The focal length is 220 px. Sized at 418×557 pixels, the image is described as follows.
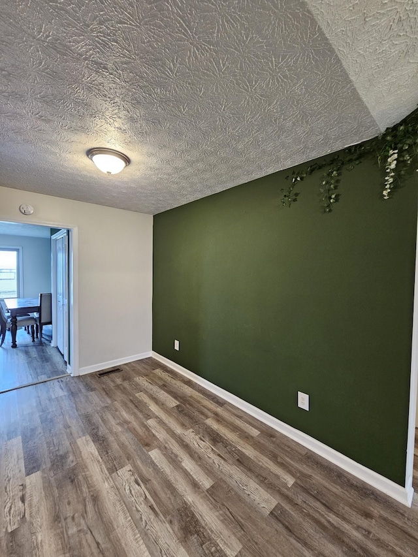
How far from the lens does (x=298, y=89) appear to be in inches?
44.0

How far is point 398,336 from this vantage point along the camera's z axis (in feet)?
4.74

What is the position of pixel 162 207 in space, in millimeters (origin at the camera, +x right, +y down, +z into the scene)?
(-684, -1057, 3312)

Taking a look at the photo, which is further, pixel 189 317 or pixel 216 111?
pixel 189 317

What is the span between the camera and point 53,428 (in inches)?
81.2

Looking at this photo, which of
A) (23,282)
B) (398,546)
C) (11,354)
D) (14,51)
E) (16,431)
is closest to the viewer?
(14,51)

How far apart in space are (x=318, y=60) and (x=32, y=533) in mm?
2772

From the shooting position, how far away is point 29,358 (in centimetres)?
363

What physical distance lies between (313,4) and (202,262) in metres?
2.28

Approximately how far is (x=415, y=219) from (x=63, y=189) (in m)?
3.31

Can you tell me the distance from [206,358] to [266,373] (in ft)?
2.90

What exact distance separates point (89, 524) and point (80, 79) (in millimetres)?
2378

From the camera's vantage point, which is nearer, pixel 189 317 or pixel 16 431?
pixel 16 431

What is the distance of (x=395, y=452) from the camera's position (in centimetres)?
146

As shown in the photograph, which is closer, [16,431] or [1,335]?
[16,431]

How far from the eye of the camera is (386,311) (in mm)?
1488

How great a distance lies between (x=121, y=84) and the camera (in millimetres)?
1100

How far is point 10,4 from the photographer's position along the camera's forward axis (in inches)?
30.1

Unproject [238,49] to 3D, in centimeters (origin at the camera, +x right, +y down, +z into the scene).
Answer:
(12, -95, 93)

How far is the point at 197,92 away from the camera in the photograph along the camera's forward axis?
115 cm

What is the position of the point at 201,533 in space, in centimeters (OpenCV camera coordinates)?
(-4, 142, 124)

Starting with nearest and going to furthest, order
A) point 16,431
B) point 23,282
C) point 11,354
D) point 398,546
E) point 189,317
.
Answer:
1. point 398,546
2. point 16,431
3. point 189,317
4. point 11,354
5. point 23,282

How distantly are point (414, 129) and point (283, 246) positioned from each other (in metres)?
1.08
